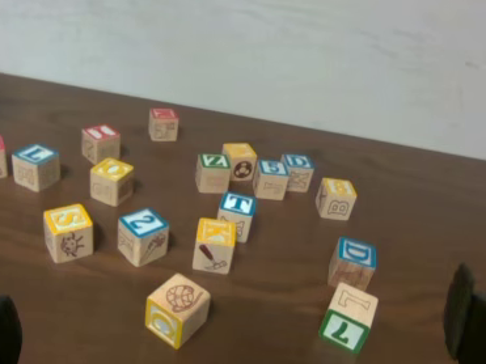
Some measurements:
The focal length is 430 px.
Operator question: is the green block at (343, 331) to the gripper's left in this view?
no
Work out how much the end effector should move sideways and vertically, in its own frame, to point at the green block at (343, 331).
right by 0.08 meters / down by 0.15 meters
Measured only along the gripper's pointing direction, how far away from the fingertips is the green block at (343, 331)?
0.15 meters
